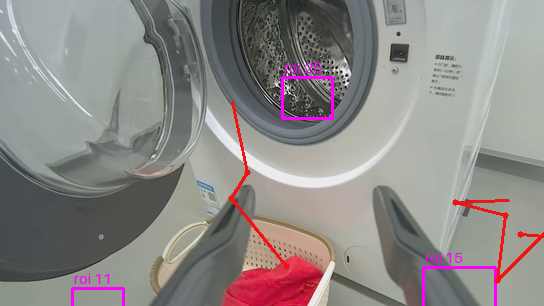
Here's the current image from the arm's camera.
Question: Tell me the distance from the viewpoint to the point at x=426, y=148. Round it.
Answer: Roughly 0.34 metres

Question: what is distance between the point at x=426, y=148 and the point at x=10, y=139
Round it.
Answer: Roughly 0.41 metres

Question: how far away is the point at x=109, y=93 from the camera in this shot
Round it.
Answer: Roughly 0.34 metres

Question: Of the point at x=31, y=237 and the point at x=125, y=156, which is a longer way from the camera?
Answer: The point at x=125, y=156

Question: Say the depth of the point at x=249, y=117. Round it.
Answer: Roughly 0.54 metres

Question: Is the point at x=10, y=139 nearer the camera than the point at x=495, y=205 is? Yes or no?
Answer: Yes

